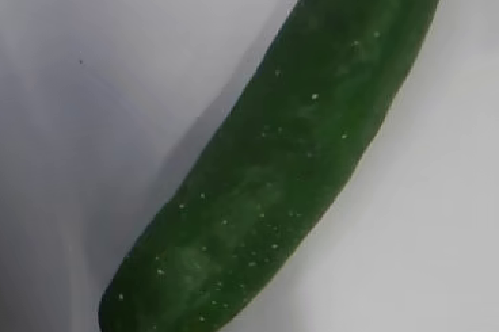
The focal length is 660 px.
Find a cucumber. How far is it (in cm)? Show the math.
Location: (296, 133)
Edges: (231, 113), (342, 187)
Span in pixels = √((342 - 231)² + (187 - 113)²) = 133 px
True span ≈ 4.0 cm
Depth = focal length × true span / span in pixels = 660 × 4.0 / 133 = 19.8 cm
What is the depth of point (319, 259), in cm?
23.4
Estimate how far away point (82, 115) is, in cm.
26.7
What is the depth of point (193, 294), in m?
0.206
